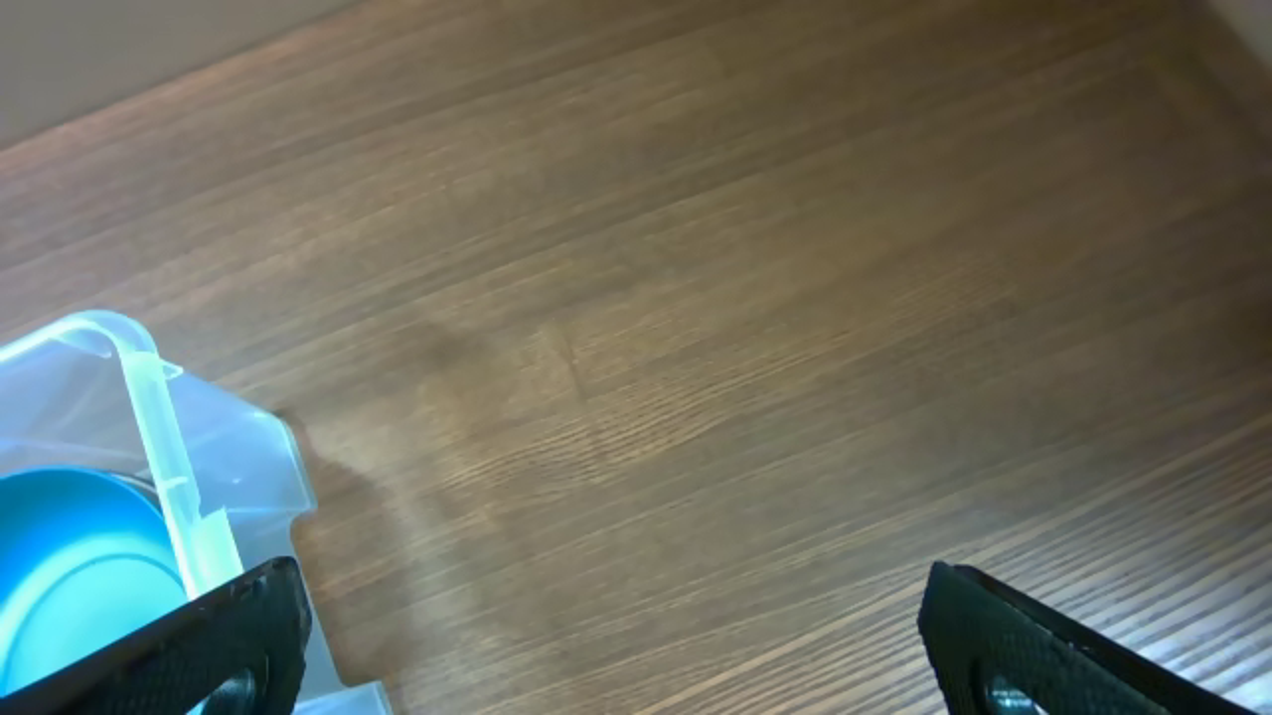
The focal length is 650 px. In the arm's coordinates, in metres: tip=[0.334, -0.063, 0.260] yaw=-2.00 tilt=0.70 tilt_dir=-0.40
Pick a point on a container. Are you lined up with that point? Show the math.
Container: pixel (183, 461)
Where the gripper would land, going straight down: (645, 550)
Error right in the picture ≈ -0.179 m
Error up in the picture ≈ 0.033 m
Picture right, in the arm's axes = (cos(yaw), sin(yaw)) = (cos(-2.00), sin(-2.00)) = (-0.416, -0.909)
Picture up, in the arm's axes = (-sin(yaw), cos(yaw)) = (0.909, -0.416)
Move = error right · picture right + error up · picture up = -0.179 · (-0.416, -0.909) + 0.033 · (0.909, -0.416) = (0.104, 0.149) m
New position = tip + move = (0.334, -0.063) + (0.104, 0.149) = (0.438, 0.086) m
Distance to move = √(0.104² + 0.149²) = 0.182 m
Lined up (within 0.02 m)? 0.182 ≥ 0.02, so no
